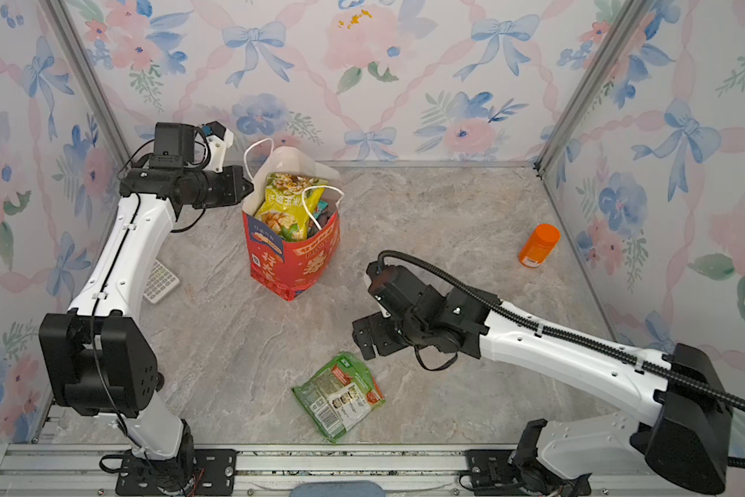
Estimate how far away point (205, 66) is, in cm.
103.6
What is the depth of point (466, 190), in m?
1.18
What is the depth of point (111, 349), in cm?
43.8
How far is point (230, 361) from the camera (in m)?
0.88
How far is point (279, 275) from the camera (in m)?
0.91
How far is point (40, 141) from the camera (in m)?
0.87
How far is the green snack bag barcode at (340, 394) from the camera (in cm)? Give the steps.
Edge pixels: (310, 418), (371, 371)
Physical size ≈ 14.6 cm
Size in the image = √((371 − 310)² + (418 − 371)²) = 77 px
Focal length ≈ 430 px
Depth = focal length × physical size / size in the image = 430 × 14.6 / 77 = 81.5 cm
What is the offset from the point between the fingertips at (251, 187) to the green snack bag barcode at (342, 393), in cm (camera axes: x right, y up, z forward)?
17.4, -39.5, -0.8
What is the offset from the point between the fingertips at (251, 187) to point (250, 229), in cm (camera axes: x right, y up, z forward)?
-0.1, -8.2, -0.2
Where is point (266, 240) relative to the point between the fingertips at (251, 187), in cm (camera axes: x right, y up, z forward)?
2.9, -10.1, -1.1
